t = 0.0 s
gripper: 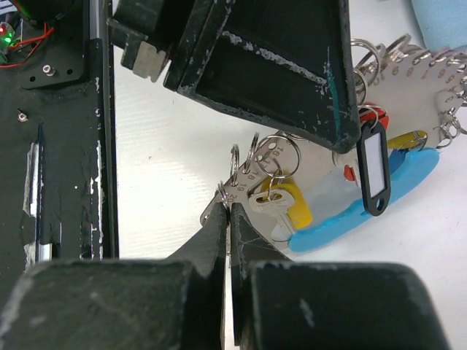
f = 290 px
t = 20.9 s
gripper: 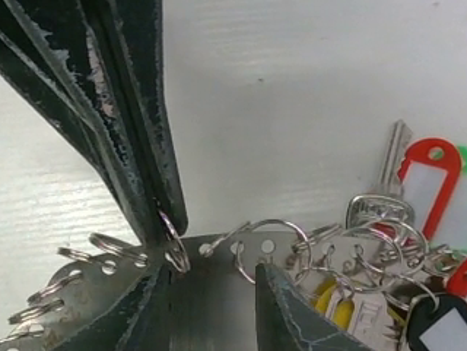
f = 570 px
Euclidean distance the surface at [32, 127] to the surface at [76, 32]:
0.129 m
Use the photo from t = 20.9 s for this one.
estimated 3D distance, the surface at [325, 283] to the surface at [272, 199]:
0.062 m
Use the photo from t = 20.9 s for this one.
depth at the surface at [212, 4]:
0.255 m
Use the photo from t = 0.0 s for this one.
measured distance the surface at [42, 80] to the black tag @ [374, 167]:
0.315 m
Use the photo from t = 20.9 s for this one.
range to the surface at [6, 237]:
0.232 m
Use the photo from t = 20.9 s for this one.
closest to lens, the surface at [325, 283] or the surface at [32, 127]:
the surface at [325, 283]
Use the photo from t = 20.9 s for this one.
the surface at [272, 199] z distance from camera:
0.226 m
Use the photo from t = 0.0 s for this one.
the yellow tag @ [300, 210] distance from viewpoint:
0.168 m
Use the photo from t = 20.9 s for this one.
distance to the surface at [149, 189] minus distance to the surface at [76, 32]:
0.023 m
